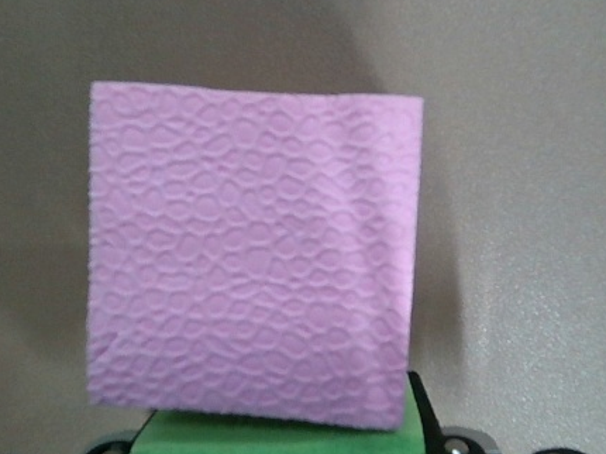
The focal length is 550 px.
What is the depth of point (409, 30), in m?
0.155
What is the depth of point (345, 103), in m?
0.095
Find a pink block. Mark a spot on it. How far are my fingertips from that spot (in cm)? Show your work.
Where the fingertips would meet: pixel (299, 394), depth ≈ 16.4 cm
Pink block: pixel (255, 213), depth ≈ 9.7 cm
Forward = object depth - fingertip depth = 9.7 - 16.4 = -6.7 cm
Right of the fingertips ≈ -0.3 cm
Down from the fingertips ≈ -5.7 cm
Distance = sqrt(forward^2 + right^2 + down^2) = sqrt((-6.7)^2 + (-0.3)^2 + (-5.7)^2) = 8.8 cm
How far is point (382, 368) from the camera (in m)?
0.097
